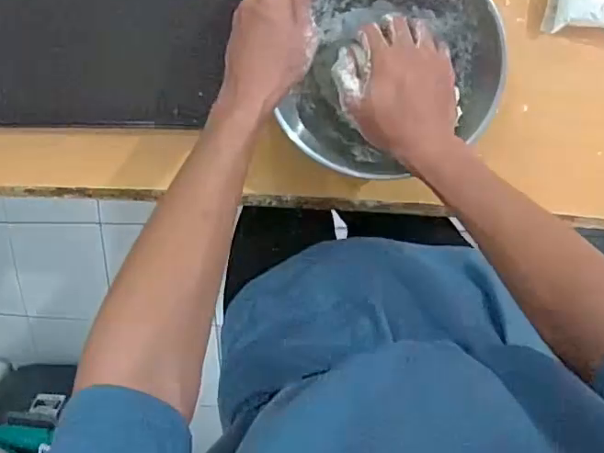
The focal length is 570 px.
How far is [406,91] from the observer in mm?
463

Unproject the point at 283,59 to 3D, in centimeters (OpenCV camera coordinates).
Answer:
(-1.7, -13.7, 45.2)

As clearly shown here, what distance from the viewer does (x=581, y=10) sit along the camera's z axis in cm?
49.0

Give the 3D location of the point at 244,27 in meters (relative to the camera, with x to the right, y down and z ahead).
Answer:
(-0.052, -0.169, 0.460)

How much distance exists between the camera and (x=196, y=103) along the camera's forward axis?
54.4cm

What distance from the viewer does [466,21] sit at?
19.99 inches

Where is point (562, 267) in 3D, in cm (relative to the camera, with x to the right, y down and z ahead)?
(17.2, 2.6, 34.6)

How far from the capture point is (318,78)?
55.4 cm

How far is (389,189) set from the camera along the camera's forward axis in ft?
1.999

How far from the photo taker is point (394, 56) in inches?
18.36

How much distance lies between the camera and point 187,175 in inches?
15.99

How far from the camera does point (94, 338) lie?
0.319m
